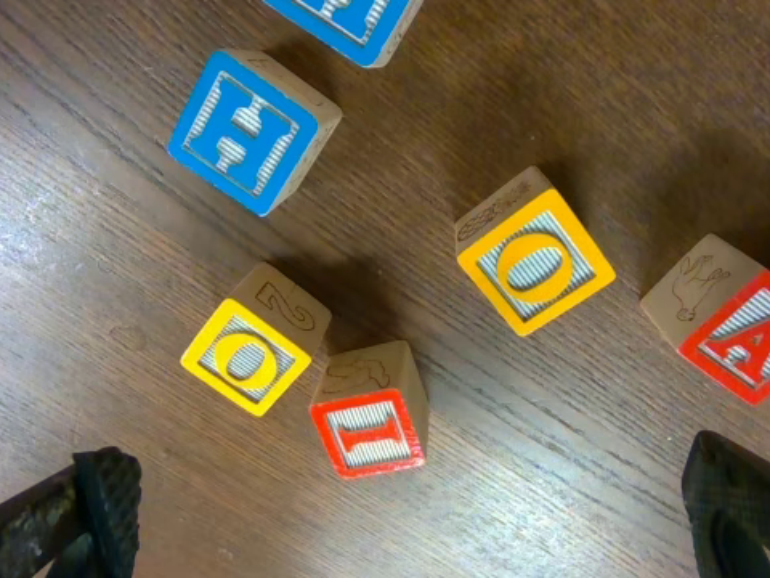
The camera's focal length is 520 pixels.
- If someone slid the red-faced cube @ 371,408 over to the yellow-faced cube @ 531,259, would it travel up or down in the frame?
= up
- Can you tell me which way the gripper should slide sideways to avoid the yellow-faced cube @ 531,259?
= left
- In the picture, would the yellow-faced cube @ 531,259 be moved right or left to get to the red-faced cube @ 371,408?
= left
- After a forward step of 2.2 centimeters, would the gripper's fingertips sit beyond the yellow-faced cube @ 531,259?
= No.
